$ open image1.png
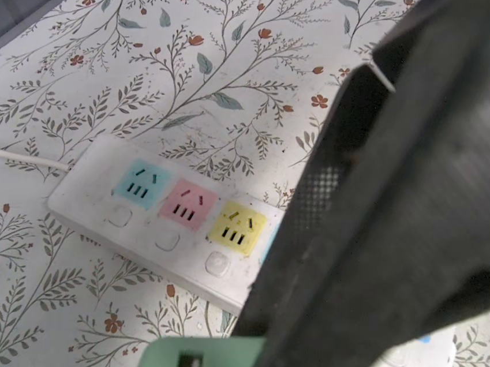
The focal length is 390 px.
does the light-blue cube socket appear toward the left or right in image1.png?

left

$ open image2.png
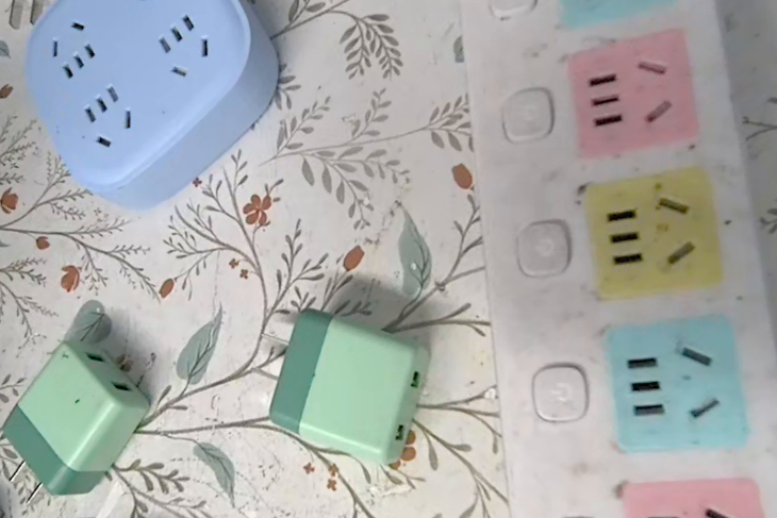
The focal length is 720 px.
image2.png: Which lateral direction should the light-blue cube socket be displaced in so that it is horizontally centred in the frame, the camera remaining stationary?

right

